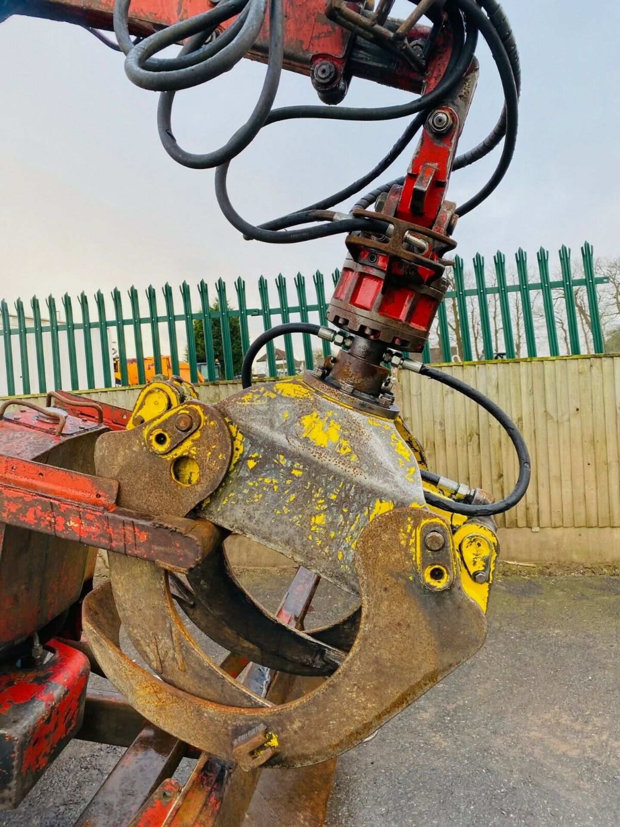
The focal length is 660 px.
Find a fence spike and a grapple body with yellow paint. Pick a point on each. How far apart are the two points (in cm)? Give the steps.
Fence spike: at (593, 297), depth ≈ 475.4 cm
Grapple body with yellow paint: at (309, 518), depth ≈ 138.9 cm
Offset in the image plane ≈ 228.4 cm
Depth offset = 475.4 - 138.9 = 336.5 cm
Straight-line distance = √(offset in the image plane² + depth offset²) = √(228.4² + 336.5²) = 406.7 cm
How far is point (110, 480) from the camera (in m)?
1.42
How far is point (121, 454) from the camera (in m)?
1.43
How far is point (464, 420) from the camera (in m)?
4.66
